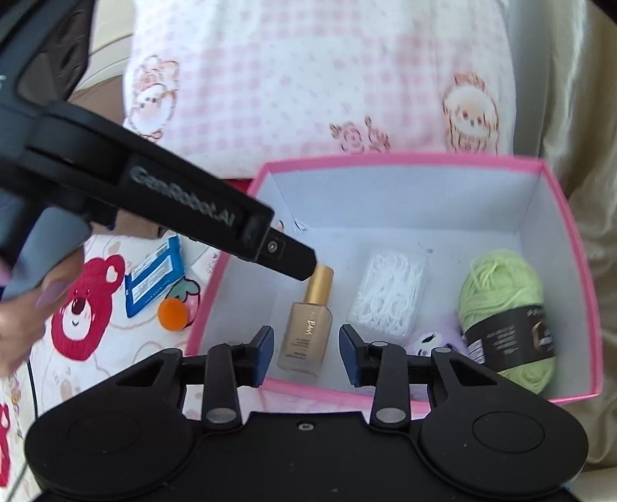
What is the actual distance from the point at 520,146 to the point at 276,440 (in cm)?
60.0

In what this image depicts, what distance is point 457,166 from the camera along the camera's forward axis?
0.225 m

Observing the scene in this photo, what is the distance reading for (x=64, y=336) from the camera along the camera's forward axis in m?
0.386

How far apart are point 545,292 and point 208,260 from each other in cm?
38.1

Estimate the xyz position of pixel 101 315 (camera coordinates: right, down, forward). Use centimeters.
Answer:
(-34.3, 8.0, 39.0)

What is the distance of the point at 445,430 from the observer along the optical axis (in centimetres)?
4.9

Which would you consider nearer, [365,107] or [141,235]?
[365,107]

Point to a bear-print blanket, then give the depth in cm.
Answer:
[89,305], 40.8 cm

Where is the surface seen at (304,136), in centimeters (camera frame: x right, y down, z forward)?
(-0.1, -17.9, 36.6)

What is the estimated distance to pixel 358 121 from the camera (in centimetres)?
33.9

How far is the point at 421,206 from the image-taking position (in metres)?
0.283

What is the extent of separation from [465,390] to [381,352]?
0.038 meters

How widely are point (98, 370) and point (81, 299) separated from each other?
0.581 feet

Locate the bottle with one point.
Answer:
(309, 328)

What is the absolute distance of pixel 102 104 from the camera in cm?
41.7

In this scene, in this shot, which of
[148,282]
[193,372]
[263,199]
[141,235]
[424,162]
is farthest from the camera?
[141,235]

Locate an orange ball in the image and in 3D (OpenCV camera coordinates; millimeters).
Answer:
[174,315], at (-159, 58, 319)

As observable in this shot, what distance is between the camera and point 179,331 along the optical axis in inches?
13.04

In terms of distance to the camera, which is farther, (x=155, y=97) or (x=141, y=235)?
(x=141, y=235)

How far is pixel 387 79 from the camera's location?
0.308 m
